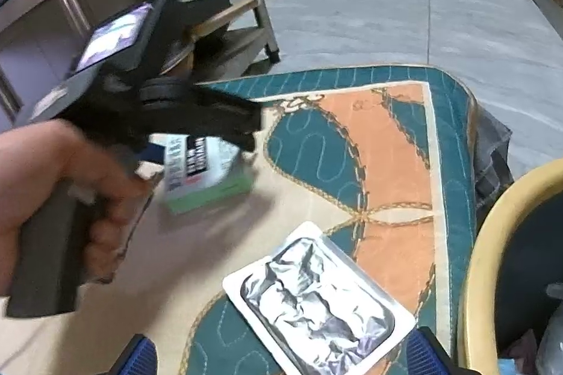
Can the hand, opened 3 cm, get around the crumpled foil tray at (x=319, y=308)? no
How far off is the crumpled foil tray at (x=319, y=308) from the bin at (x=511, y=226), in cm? Estimated: 11 cm.
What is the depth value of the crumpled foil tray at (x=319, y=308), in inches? Its depth is about 8 in.
